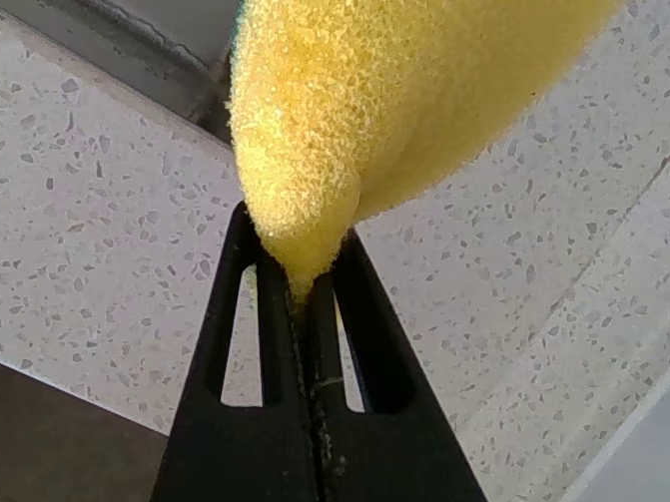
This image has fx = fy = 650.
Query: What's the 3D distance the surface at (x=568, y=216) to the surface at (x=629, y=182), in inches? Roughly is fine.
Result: 1 inch or so.
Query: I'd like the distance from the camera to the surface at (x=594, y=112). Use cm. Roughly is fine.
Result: About 25 centimeters from the camera.
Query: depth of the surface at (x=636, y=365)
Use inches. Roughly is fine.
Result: That's 9 inches.
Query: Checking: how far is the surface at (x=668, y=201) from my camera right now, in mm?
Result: Its depth is about 252 millimeters.
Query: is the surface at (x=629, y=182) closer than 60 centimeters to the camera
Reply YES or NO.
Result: YES
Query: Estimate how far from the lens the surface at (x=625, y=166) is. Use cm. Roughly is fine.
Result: Approximately 26 centimeters.
